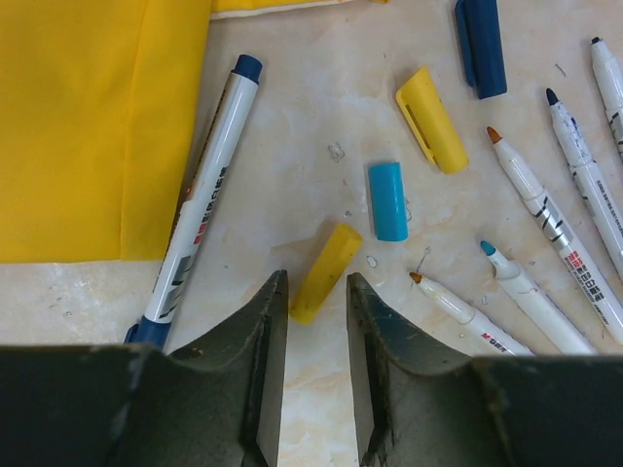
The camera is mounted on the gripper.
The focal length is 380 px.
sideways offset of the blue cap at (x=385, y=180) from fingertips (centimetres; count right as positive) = 2.6
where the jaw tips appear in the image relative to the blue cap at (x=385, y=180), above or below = below
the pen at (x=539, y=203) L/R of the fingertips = right
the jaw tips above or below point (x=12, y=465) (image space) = above
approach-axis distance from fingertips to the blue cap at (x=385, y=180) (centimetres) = 2.9
